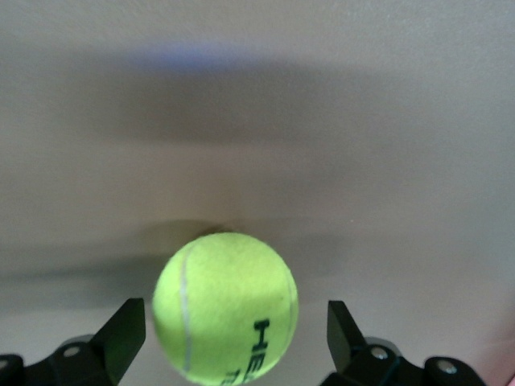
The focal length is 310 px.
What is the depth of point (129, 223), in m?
0.151
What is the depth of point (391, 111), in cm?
16.3
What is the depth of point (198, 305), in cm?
12.2
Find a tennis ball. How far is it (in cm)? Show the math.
Pixel: (226, 301)
Endpoints: (153, 317), (296, 301)
Size in pixels = sqrt((296 - 153)^2 + (317 - 301)^2) = 144 px
Real size ≈ 6.2 cm
Depth = focal length * real size / size in pixels = 310 * 6.2 / 144 = 13.3 cm
